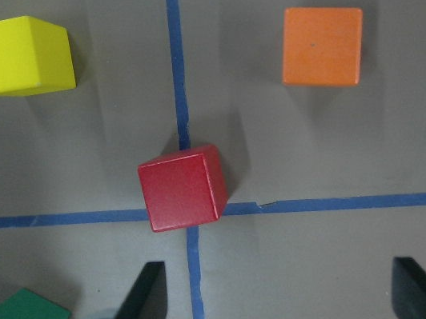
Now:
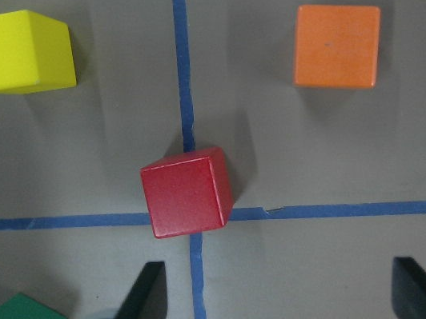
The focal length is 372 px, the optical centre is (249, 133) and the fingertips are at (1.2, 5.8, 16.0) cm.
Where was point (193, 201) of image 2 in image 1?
[188, 196]
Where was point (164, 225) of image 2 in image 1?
[161, 219]
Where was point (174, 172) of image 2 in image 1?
[169, 168]
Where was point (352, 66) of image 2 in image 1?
[337, 65]
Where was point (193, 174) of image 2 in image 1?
[188, 171]
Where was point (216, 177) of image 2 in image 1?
[210, 173]
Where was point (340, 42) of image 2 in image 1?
[325, 43]
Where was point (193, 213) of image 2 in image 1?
[188, 207]
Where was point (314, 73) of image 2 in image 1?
[301, 73]
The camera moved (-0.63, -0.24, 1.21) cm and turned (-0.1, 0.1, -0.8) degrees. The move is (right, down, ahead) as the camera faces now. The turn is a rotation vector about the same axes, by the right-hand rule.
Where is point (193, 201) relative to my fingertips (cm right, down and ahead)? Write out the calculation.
In image 1: (188, 196)
Lens distortion: small
Corrected for the turn = (188, 196) rotated by (0.1, -0.1, 0.8) degrees = (186, 194)
Shift in x = 186 - 193 = -7 px, too small to triangulate
Depth by eye: about 24.4 cm
Right of the camera = (x - centre x) * depth / focal length = (193 - 249) * 24.4 / 372 = -3.7 cm
Down from the camera = (y - centre y) * depth / focal length = (201 - 133) * 24.4 / 372 = 4.5 cm
From the fingertips = (right, down, depth) - fingertips = (-3.7, 4.5, 24.4) - (1.2, 5.8, 16.0) = (-4.9, -1.3, 8.4) cm
Between the fingers? no
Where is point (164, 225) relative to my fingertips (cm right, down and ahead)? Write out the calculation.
In image 1: (161, 219)
Lens distortion: small
Corrected for the turn = (161, 219) rotated by (0.1, -0.1, 0.8) degrees = (159, 217)
Shift in y = 217 - 225 = -8 px, too small to triangulate
Depth by eye: about 24.7 cm
Right of the camera = (x - centre x) * depth / focal length = (164 - 249) * 24.7 / 372 = -5.6 cm
Down from the camera = (y - centre y) * depth / focal length = (225 - 133) * 24.7 / 372 = 6.1 cm
From the fingertips = (right, down, depth) - fingertips = (-5.6, 6.1, 24.7) - (1.2, 5.8, 16.0) = (-6.8, 0.3, 8.7) cm
Between the fingers? no
